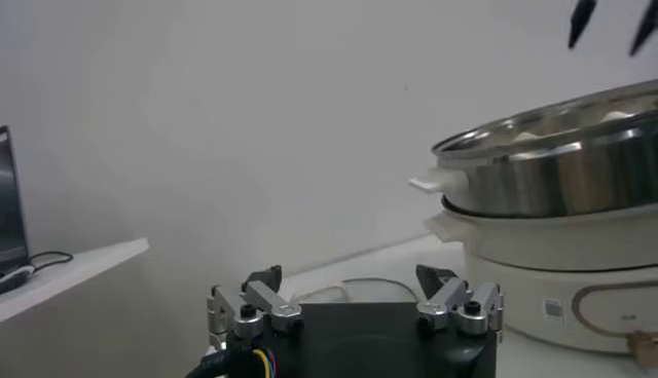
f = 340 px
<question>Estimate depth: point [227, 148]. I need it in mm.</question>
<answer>Around 728 mm</answer>
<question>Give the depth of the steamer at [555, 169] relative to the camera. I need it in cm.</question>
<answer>Around 28.8 cm</answer>
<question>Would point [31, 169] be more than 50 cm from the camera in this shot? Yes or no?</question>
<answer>Yes</answer>
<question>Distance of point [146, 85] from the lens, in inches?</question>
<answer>Around 27.5 in</answer>
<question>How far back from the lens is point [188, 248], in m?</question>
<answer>Around 0.766 m</answer>
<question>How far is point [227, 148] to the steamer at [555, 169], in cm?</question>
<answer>Around 61.1 cm</answer>
